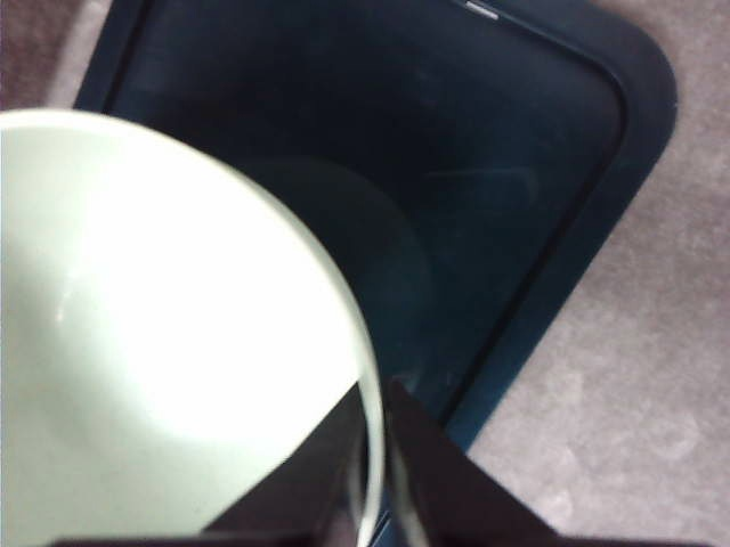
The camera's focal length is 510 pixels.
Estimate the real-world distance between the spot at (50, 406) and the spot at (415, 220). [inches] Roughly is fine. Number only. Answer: 5
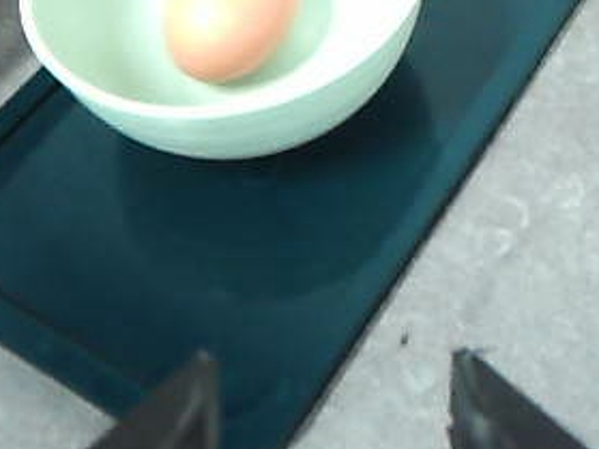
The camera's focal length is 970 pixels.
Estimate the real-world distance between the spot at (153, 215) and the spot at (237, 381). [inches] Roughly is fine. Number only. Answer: 3
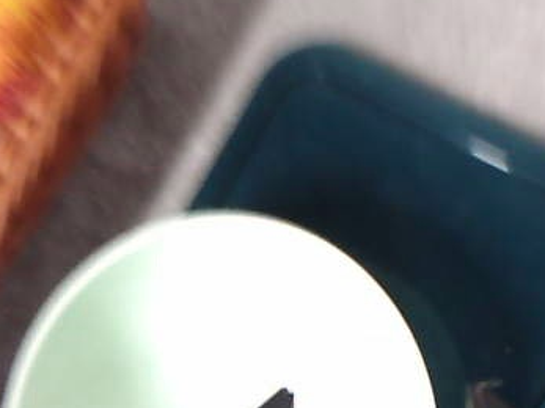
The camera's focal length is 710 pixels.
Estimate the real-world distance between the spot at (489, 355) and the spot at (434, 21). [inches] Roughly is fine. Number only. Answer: 5
